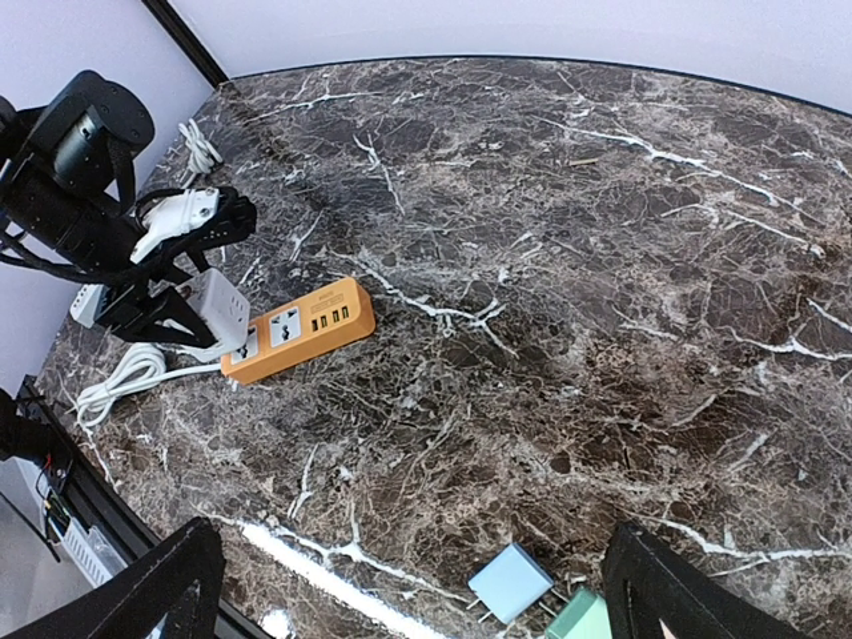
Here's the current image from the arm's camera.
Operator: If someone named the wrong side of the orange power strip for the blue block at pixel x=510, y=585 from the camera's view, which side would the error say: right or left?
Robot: Left.
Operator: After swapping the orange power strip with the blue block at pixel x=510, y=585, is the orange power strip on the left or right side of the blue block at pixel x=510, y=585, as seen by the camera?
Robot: Right.
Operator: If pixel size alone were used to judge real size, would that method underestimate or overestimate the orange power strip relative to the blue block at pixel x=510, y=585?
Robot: Underestimate.
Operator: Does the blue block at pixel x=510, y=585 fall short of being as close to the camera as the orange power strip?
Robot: No.
